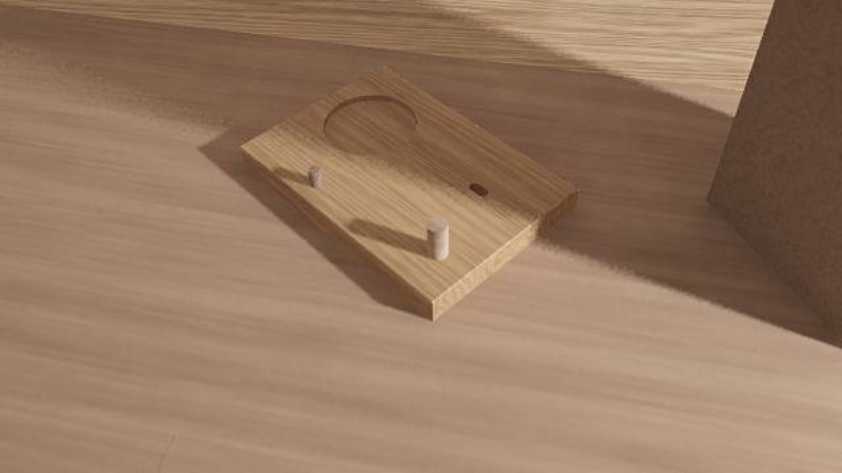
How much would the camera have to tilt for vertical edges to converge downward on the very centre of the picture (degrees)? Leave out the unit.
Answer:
42
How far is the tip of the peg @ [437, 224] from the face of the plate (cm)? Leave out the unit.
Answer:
1.5
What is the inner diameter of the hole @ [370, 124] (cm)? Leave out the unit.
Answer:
4.0
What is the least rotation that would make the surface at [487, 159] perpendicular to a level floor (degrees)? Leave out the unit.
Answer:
90
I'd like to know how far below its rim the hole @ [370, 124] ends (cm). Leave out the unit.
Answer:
0.3
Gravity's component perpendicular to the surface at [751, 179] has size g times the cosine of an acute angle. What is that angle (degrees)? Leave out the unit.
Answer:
90
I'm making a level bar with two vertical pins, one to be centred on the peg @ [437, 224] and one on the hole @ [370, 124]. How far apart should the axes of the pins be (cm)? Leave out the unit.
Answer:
7.8
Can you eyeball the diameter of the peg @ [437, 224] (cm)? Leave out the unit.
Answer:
0.8
